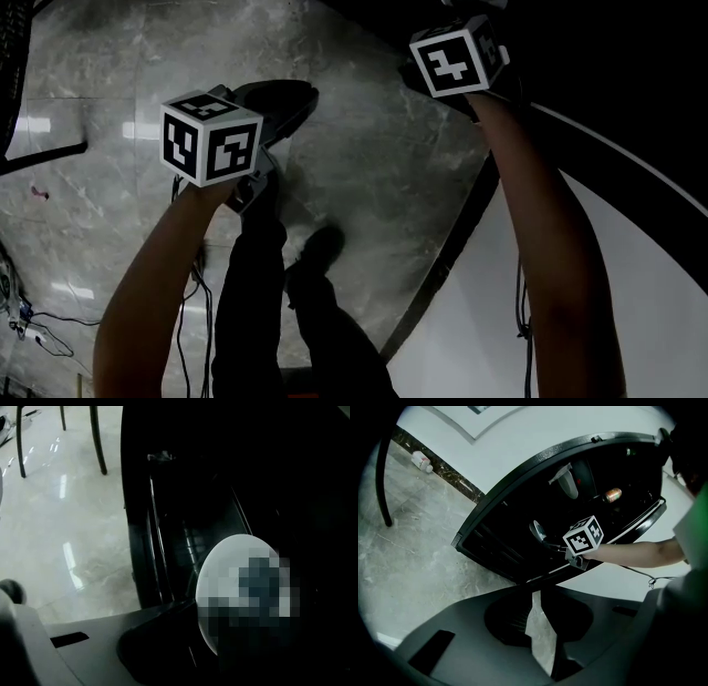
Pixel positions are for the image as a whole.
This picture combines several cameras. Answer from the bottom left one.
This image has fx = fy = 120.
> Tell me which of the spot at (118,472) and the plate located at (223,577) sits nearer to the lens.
The plate located at (223,577).
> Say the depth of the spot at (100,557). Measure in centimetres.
Approx. 35.2 cm.
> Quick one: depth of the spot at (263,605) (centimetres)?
Approx. 10.9 cm.
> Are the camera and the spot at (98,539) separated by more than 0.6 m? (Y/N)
N.
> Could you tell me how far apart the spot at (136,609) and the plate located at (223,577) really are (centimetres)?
Approx. 30.0 cm.
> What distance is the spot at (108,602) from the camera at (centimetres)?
Approx. 32.1 cm.
